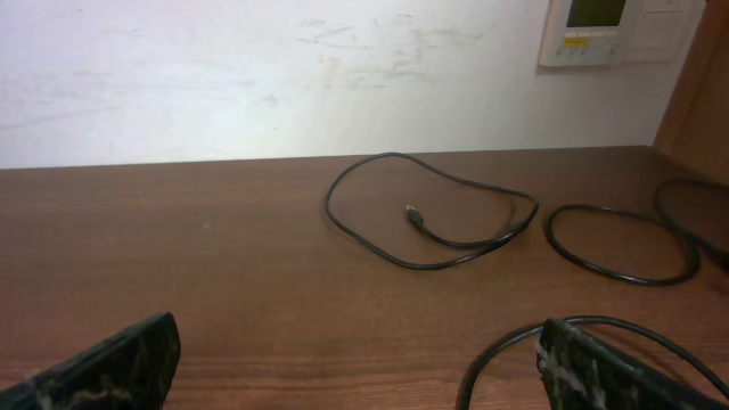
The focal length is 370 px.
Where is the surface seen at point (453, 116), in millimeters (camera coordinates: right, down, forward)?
(152, -143, 607)

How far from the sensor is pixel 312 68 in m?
0.56

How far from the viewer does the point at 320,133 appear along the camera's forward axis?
1.995ft

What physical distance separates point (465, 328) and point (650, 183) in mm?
417

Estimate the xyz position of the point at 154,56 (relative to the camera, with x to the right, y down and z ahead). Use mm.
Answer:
(-300, -214, 532)

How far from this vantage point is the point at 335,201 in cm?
49.8

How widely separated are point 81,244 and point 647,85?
33.32 inches

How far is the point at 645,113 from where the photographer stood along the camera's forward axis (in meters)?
0.62

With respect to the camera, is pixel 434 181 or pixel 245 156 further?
pixel 245 156

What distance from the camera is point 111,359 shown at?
70 millimetres

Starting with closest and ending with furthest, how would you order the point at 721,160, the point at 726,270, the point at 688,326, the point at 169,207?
the point at 688,326 < the point at 726,270 < the point at 169,207 < the point at 721,160

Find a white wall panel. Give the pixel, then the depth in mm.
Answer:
(615, 29), 544 mm

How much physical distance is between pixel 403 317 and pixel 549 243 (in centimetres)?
20.2

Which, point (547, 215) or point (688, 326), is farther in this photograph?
point (547, 215)

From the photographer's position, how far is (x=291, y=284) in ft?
1.19

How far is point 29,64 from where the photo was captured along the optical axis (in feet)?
1.73

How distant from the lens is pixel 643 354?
0.29 metres

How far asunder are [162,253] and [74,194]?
0.24 metres
